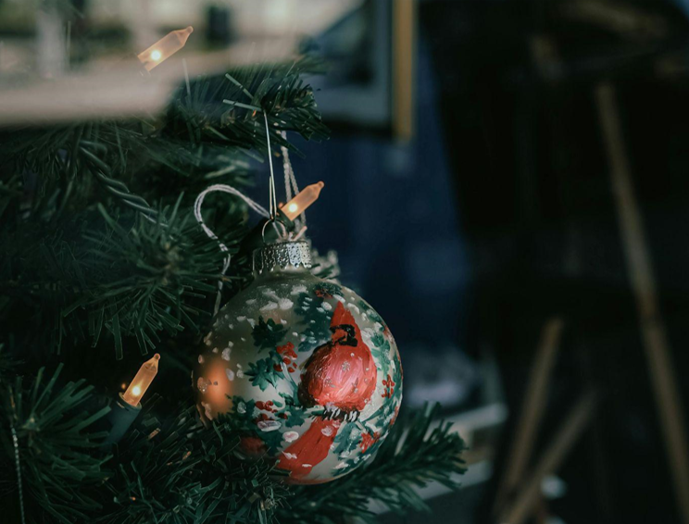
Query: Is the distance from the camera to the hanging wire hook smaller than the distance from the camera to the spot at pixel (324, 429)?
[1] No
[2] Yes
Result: 1
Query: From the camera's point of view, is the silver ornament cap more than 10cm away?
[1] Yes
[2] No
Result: 1
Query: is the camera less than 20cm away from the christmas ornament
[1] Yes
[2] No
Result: 2
